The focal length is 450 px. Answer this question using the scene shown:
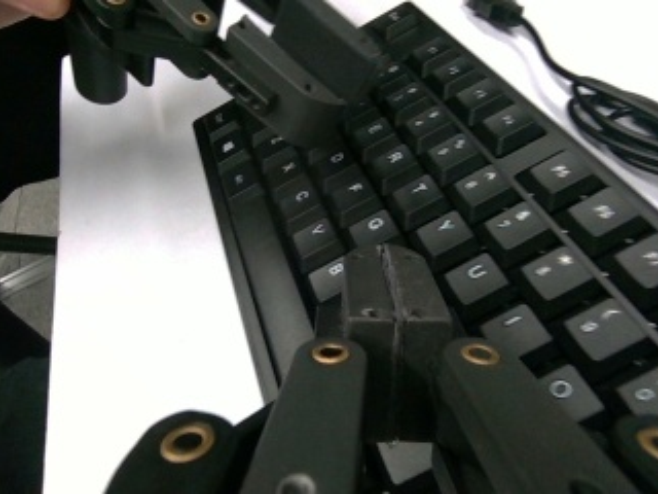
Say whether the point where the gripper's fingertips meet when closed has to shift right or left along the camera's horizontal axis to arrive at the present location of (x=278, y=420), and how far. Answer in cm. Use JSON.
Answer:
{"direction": "left", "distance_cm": 1.6}

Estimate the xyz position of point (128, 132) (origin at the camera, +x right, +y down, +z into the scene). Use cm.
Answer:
(-12.3, -7.0, 27.5)

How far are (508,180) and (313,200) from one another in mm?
70

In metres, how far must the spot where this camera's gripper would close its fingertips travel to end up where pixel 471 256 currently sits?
0.042

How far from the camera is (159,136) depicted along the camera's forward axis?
0.262 m

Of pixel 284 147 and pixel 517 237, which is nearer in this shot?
pixel 517 237

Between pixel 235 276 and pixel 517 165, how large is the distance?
10.8cm

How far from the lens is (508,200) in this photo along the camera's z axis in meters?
0.143

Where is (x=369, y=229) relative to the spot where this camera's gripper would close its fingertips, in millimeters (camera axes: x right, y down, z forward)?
(4, -13, 41)

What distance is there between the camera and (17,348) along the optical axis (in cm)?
40.2

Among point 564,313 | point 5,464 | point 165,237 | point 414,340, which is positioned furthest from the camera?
point 5,464

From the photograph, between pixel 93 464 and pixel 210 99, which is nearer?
pixel 93 464

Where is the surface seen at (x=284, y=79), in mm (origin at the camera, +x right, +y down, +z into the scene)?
(-13, -50, 133)

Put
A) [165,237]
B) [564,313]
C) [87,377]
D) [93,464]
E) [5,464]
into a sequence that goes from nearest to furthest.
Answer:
[564,313] → [93,464] → [87,377] → [165,237] → [5,464]

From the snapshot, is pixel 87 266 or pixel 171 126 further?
pixel 171 126

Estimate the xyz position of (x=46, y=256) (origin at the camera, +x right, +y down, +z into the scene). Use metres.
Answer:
(-0.792, 0.026, 1.256)

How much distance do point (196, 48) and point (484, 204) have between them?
10.2 cm

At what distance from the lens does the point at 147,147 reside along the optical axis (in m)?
0.260

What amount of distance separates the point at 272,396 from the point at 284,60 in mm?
100

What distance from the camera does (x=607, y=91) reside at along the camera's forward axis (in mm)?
163

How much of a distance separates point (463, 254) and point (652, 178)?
2.98 inches

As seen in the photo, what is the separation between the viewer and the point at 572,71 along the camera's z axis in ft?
0.624

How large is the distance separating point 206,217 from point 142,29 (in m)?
0.090

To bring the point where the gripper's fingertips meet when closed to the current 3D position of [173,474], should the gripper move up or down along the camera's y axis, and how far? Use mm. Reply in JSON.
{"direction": "down", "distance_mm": 18}

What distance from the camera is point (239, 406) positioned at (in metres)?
0.154

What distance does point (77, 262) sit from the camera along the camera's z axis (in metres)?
0.224

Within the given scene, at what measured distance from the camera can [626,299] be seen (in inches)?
4.56
